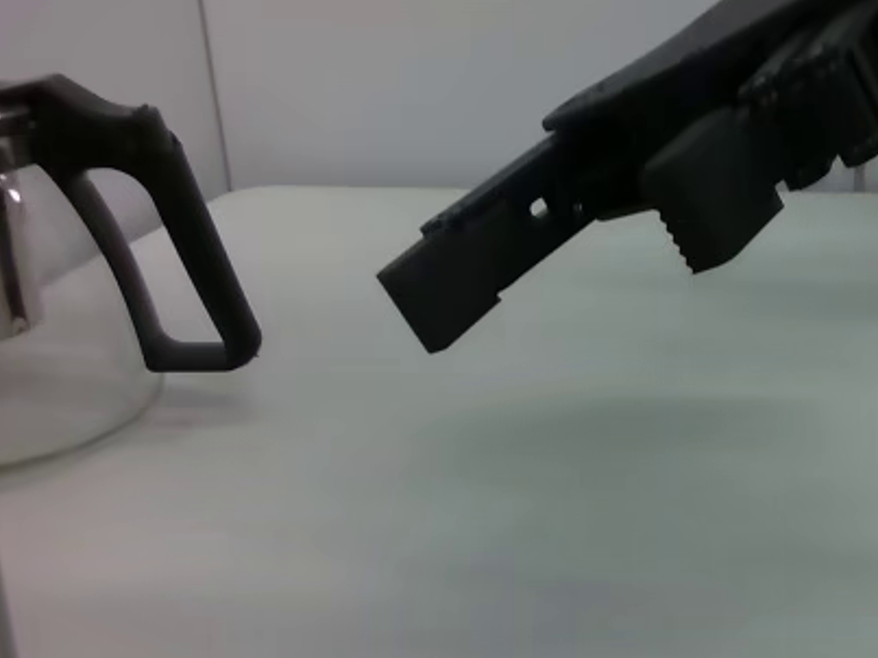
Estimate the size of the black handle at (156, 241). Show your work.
Physical span ~ 10.9 cm
Endpoints: (68, 78), (227, 371)
Apparent span = sqrt((227 - 68)**2 + (371 - 78)**2) = 333 px
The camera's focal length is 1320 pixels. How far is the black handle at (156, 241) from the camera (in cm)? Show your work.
Distance from the camera = focal length * physical span / apparent span = 1320 * 10.9 / 333 = 43.2 cm
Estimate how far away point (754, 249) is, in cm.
65.1
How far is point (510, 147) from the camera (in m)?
0.80
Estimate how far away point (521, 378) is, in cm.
50.7
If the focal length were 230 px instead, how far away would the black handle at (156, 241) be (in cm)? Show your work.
Distance from the camera = focal length * physical span / apparent span = 230 * 10.9 / 333 = 7.5 cm
